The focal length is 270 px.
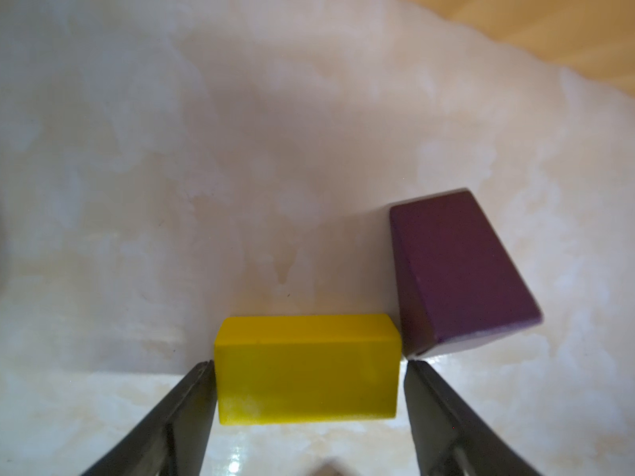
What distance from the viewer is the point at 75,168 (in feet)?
0.262

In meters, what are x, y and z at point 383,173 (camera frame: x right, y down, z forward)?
(0.022, -0.020, 0.088)

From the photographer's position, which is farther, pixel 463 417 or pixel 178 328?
pixel 178 328

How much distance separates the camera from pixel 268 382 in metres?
0.086

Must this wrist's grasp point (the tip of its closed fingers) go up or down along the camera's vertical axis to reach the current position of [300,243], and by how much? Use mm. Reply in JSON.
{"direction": "up", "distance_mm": 45}

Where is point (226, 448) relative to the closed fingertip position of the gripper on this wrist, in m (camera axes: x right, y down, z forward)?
(-0.034, 0.033, 0.013)

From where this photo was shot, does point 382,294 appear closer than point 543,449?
Yes

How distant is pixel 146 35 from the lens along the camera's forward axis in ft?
0.239

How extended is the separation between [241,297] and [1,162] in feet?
0.273

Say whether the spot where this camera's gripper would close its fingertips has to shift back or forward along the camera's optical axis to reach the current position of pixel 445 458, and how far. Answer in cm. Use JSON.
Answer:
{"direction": "back", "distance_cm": 2.1}

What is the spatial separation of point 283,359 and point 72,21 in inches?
4.35

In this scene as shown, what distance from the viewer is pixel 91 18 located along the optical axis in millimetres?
71

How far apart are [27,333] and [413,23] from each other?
16.0 cm

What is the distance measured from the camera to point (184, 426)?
0.074 meters

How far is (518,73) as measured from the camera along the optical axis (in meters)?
0.084

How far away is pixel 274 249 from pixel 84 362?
8.1cm

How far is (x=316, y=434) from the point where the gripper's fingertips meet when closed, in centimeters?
3.2

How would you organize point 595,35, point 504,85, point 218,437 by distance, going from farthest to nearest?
point 218,437
point 504,85
point 595,35

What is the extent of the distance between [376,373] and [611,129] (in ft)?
0.356

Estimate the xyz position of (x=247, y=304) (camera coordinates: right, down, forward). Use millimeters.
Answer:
(-25, 22, 95)

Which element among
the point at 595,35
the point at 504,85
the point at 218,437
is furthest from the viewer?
the point at 218,437

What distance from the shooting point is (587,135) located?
9.0 cm

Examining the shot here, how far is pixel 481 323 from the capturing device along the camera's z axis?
0.072 meters

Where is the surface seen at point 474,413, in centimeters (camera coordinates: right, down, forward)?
(4.0, 4.2, 7.2)

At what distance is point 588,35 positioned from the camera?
0.210 feet

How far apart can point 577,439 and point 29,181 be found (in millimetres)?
230

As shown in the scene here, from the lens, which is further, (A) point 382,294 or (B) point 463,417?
(A) point 382,294
